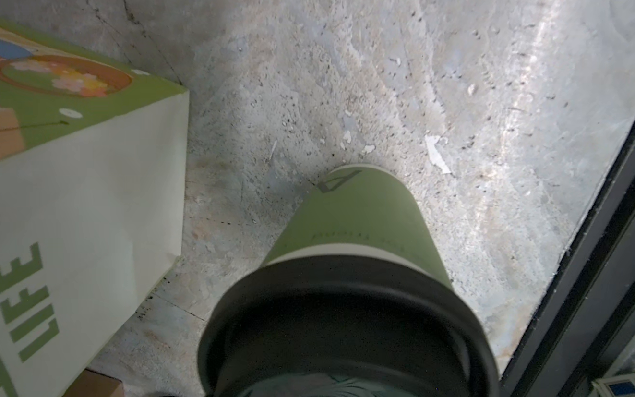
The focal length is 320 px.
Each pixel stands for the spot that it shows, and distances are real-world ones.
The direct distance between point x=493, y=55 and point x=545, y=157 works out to 5.5cm.
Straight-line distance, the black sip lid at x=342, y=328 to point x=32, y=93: 13.5cm.
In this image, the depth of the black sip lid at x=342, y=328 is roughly 6.8cm.
